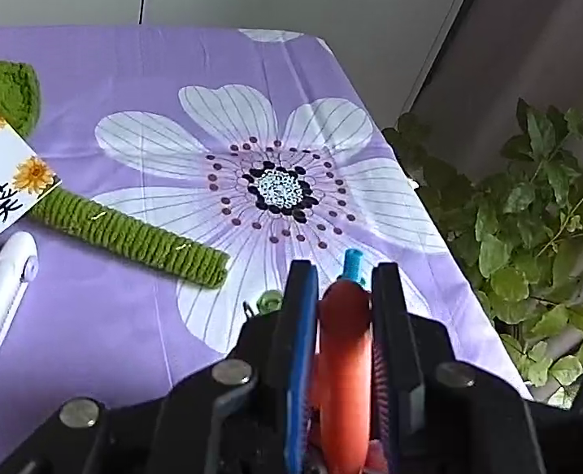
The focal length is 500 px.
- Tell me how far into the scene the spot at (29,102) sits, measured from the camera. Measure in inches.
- 12.4 in.
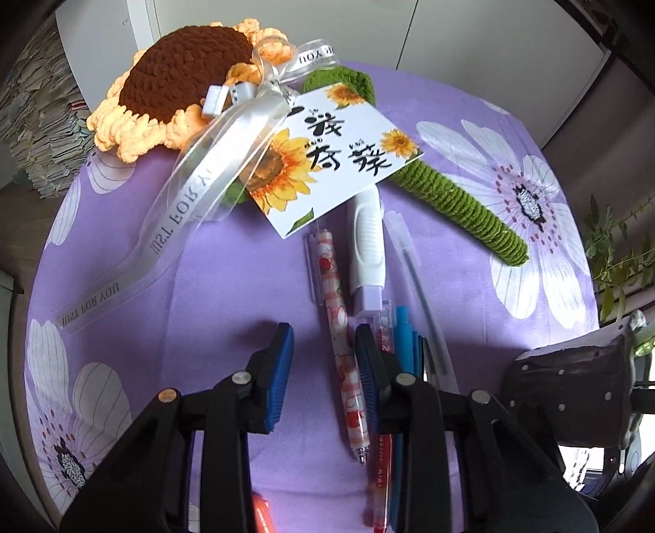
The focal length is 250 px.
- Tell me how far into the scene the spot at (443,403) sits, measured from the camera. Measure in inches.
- 2.7 in.
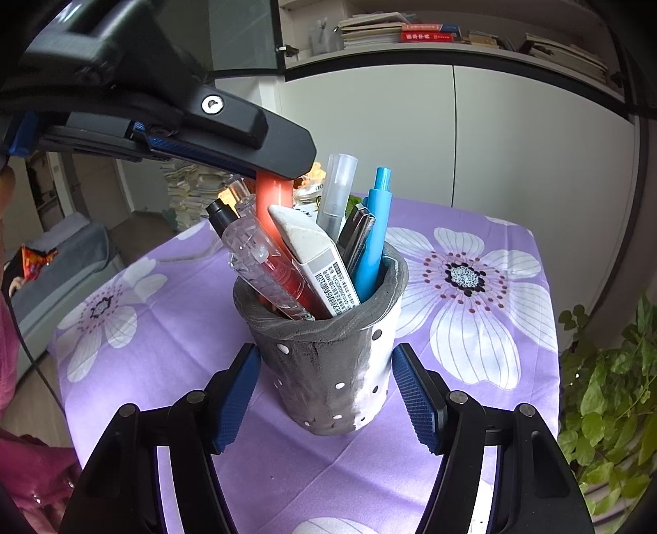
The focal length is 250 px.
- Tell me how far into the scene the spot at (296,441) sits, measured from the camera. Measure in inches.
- 5.2 in.
